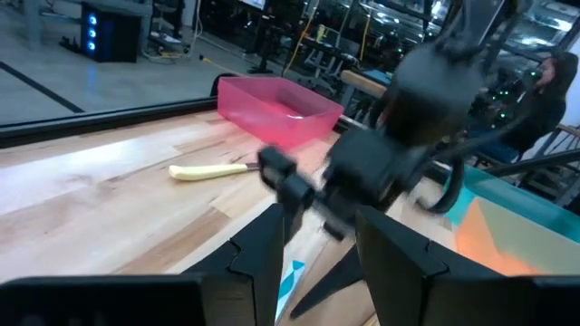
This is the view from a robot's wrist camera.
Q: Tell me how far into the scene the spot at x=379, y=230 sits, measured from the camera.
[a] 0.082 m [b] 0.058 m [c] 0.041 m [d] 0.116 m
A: a
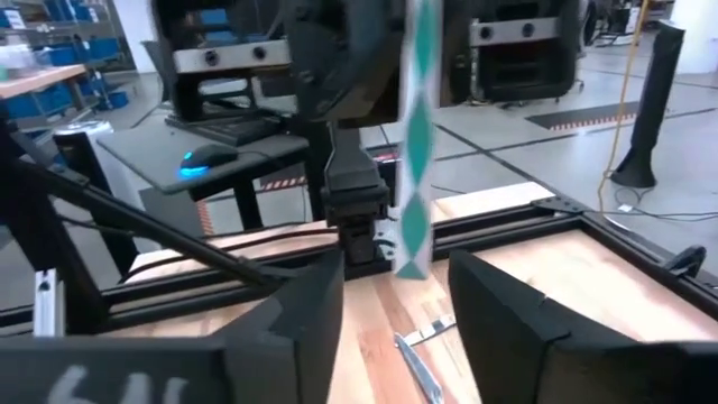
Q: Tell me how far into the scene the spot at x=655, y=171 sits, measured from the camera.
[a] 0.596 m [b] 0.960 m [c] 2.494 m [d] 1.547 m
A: c
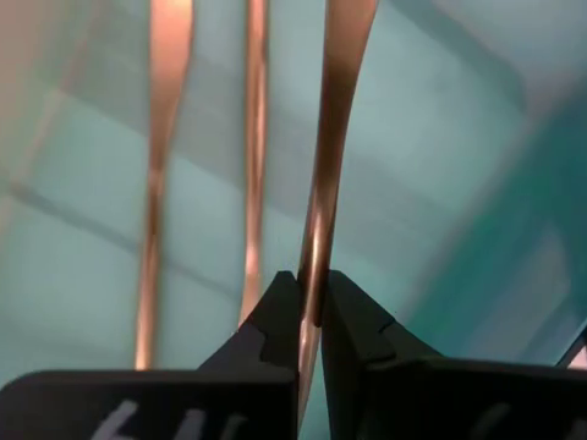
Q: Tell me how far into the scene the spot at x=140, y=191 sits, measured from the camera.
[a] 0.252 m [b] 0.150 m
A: b
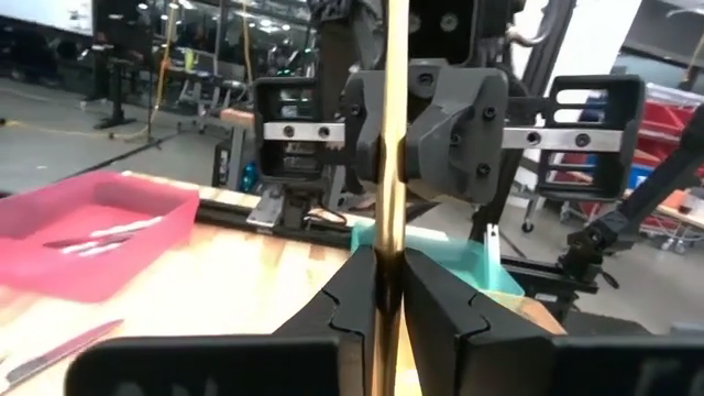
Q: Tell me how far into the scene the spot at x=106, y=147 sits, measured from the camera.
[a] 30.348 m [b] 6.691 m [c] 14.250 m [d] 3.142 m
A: d
